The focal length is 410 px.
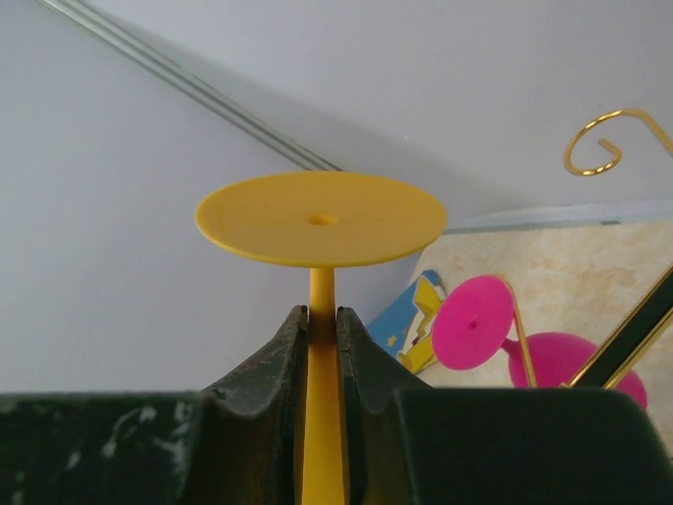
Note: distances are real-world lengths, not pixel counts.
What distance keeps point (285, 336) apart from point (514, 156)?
57.8 cm

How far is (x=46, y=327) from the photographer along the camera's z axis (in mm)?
716

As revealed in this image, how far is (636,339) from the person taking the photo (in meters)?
0.21

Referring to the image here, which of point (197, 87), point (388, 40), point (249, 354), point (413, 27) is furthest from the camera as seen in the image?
point (249, 354)

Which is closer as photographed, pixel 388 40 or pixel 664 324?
pixel 664 324

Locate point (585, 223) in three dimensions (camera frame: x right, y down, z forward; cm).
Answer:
(37.5, -4.9, 61.5)

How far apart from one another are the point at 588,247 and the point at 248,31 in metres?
0.58

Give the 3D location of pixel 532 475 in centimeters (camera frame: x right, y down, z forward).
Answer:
(1.5, 1.6, 3.0)

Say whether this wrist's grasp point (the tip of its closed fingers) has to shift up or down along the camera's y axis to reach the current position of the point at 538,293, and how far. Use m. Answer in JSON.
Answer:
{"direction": "down", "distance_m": 0.037}

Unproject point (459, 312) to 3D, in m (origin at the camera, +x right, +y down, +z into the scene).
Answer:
(0.095, 0.044, 0.317)

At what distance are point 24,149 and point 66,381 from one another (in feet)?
1.35

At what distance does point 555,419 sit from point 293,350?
7.3cm

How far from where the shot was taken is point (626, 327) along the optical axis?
22.2cm

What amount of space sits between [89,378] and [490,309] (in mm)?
742

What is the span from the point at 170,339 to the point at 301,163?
444mm

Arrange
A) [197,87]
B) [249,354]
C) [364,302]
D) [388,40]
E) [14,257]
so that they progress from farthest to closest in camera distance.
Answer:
[364,302], [249,354], [197,87], [14,257], [388,40]

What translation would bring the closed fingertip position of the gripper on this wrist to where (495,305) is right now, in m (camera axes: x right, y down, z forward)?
(0.117, 0.015, 0.142)

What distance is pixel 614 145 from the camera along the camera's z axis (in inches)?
18.90

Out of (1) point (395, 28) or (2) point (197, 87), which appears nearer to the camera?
(1) point (395, 28)

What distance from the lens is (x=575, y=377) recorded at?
23.2cm

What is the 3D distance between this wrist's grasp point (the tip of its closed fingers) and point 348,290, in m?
0.81

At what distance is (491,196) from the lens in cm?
73.0

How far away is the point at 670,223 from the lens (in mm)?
508

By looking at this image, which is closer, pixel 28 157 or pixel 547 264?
pixel 547 264

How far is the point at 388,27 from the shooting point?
469 millimetres

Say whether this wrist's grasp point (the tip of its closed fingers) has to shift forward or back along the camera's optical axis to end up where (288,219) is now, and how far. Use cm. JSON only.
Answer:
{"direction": "back", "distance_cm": 2.6}

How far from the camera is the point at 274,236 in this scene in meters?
0.11
